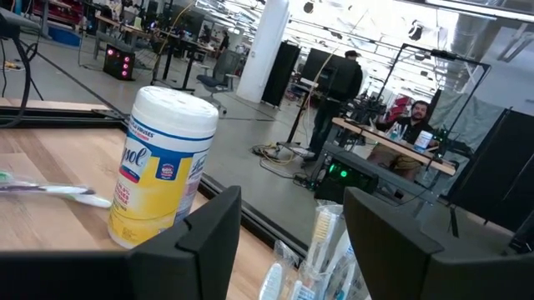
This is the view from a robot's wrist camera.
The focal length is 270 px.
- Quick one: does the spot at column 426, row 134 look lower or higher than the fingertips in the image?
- Higher
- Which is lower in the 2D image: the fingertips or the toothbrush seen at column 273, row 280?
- The toothbrush seen at column 273, row 280
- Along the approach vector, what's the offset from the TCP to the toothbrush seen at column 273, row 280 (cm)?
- About 5.6cm
